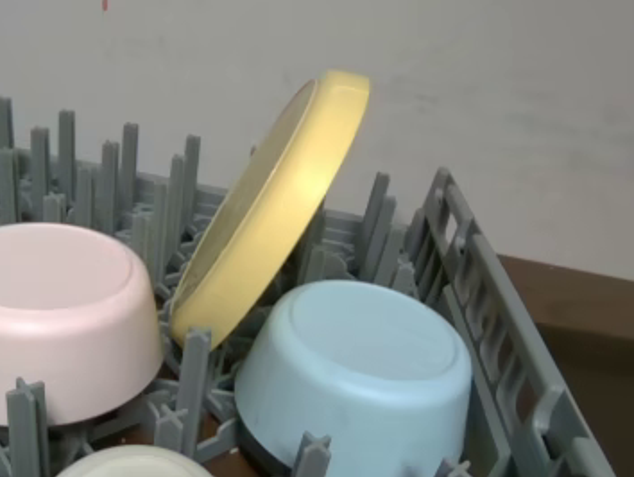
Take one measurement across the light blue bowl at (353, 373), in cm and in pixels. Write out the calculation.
Real span ≈ 10.1 cm
Opposite edges: (258, 339), (462, 434)
Apparent span = √((462 - 258)² + (434 - 339)²) = 225 px
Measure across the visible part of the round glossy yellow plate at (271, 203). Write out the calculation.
Real span ≈ 13.8 cm
Opposite edges: (193, 325), (352, 76)
Apparent span = √((352 - 193)² + (325 - 76)²) = 295 px
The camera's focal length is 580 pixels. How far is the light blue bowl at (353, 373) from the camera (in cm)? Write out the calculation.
Distance from the camera = focal length × real span / apparent span = 580 × 10.1 / 225 = 26.0 cm
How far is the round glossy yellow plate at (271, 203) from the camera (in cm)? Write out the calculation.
Distance from the camera = focal length × real span / apparent span = 580 × 13.8 / 295 = 27.1 cm
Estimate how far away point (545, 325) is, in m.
0.492
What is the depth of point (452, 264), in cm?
41.3
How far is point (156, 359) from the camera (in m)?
0.289
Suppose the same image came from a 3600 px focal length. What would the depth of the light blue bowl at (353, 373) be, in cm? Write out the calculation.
Distance from the camera = focal length × real span / apparent span = 3600 × 10.1 / 225 = 161.6 cm
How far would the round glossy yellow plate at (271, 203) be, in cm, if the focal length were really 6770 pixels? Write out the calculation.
Distance from the camera = focal length × real span / apparent span = 6770 × 13.8 / 295 = 316.7 cm
